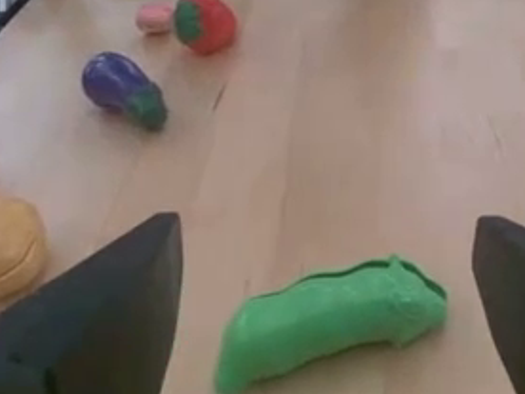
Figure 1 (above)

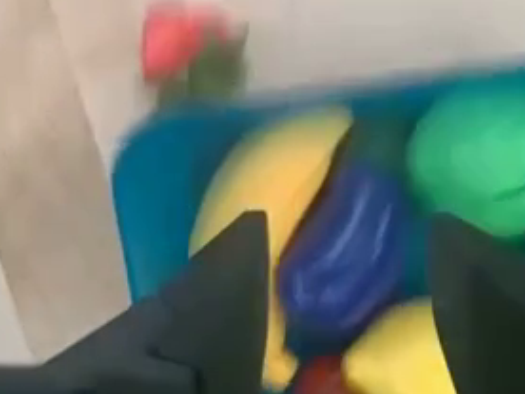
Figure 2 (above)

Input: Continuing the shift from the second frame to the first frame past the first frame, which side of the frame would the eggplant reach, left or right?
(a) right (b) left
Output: b
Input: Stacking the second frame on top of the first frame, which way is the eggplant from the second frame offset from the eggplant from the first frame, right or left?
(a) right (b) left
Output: a
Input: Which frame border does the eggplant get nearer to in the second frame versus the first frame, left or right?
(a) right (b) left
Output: a
